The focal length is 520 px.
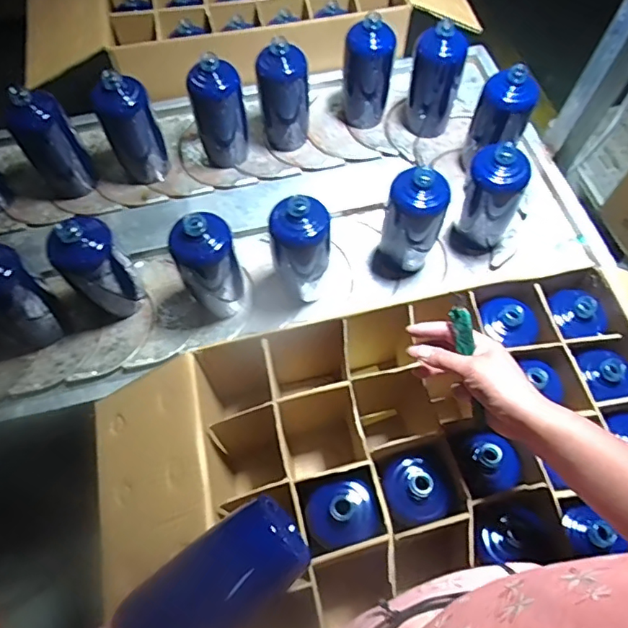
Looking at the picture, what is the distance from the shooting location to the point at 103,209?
2.795 ft

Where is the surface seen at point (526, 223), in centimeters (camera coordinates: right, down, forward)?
(35.1, -15.0, 85.5)

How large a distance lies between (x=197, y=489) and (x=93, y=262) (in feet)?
1.027

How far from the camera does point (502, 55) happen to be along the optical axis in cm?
199.1

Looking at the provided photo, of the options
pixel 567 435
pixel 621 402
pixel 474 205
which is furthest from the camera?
pixel 474 205

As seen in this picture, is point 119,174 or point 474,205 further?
point 119,174

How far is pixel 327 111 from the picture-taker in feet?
3.111

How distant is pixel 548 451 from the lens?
18.25 inches

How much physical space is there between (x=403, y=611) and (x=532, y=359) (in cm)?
35.2

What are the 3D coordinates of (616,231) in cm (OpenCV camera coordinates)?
(86.1, -23.5, 147.5)

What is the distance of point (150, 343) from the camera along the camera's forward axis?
29.65 inches

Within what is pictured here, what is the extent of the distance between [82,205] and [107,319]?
198 millimetres

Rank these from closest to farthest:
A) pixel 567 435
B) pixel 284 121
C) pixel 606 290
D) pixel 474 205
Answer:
pixel 567 435 → pixel 606 290 → pixel 474 205 → pixel 284 121

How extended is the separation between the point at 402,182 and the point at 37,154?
54.1 centimetres

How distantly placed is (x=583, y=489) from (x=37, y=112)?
0.818m

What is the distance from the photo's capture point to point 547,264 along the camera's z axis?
2.731 ft

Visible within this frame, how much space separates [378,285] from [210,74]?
1.325ft

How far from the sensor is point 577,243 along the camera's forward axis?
83.8 centimetres

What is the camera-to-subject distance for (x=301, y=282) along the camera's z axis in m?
0.753

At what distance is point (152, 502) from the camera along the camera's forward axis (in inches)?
23.91

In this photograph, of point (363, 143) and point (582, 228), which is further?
point (363, 143)

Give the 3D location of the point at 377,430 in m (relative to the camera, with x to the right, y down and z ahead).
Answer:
(0.095, 0.174, 0.784)

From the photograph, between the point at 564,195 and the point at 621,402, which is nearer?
the point at 621,402
